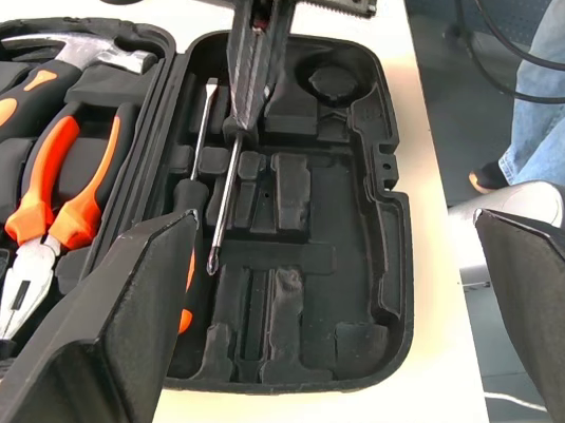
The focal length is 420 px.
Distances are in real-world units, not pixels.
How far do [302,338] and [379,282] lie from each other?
0.047 meters

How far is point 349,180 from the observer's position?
10.26 inches

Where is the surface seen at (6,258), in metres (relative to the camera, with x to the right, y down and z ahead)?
(-0.136, 0.023, 0.210)

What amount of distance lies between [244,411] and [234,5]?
210mm

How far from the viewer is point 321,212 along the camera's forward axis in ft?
0.812

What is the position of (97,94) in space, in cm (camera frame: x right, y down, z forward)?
(-12.0, -7.6, 27.3)

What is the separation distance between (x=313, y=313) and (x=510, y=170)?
3.217 feet

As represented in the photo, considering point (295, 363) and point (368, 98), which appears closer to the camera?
point (295, 363)

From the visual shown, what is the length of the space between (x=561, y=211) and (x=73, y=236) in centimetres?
37.7

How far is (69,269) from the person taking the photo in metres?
0.204

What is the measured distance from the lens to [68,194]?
0.235 meters

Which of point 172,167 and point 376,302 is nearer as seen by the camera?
point 376,302

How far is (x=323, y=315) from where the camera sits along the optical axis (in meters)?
0.212

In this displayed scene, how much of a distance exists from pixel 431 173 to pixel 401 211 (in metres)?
0.068

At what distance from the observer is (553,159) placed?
0.794 m

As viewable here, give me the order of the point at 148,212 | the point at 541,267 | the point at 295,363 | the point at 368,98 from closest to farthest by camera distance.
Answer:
1. the point at 541,267
2. the point at 295,363
3. the point at 148,212
4. the point at 368,98

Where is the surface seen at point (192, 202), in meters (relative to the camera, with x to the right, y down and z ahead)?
(-0.049, -0.005, 0.229)

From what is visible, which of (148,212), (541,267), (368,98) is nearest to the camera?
(541,267)

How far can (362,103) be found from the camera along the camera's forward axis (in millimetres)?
276

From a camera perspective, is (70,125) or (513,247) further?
(70,125)

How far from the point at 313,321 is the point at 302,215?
0.185 feet

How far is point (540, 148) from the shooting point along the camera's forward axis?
33.12 inches

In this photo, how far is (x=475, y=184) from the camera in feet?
3.567
